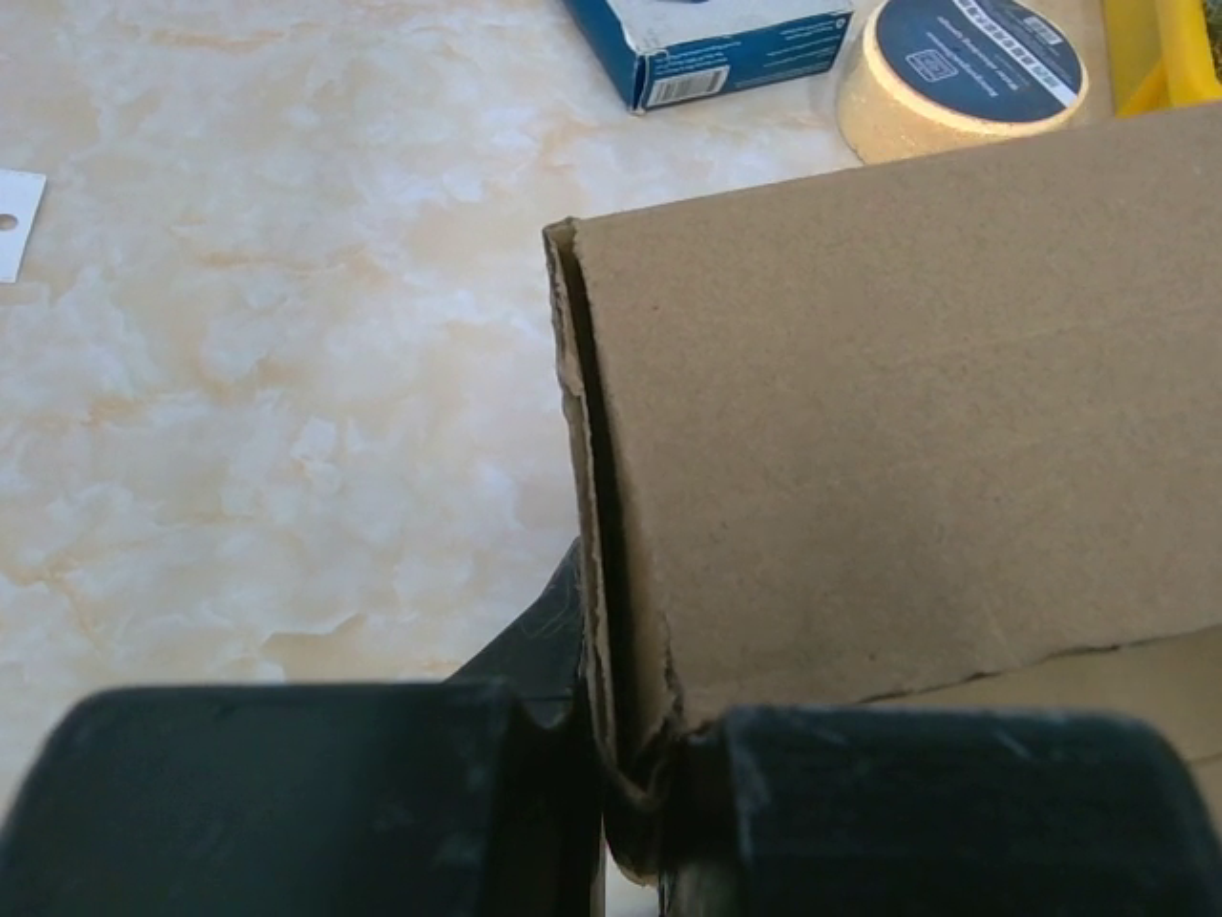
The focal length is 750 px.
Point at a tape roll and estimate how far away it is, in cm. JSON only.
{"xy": [948, 75], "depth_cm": 32.3}
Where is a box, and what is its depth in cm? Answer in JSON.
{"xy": [669, 52], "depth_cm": 32.3}
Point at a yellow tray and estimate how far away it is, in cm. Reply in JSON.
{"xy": [1165, 67], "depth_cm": 32.0}
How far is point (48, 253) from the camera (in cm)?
28.5
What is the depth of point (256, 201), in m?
0.306
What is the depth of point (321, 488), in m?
0.254
